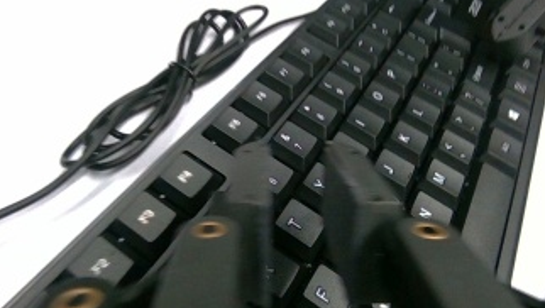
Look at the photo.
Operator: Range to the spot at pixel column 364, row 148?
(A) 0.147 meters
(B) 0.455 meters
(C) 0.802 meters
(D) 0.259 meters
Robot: A
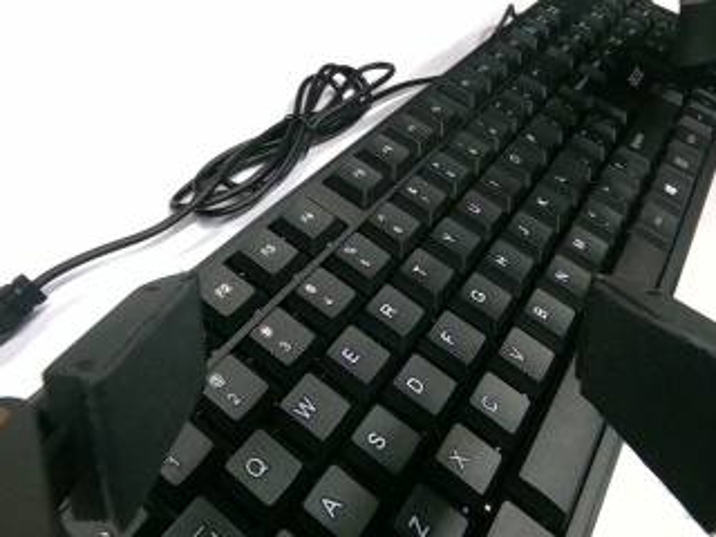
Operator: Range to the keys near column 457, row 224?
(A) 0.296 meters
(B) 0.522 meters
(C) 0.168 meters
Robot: C
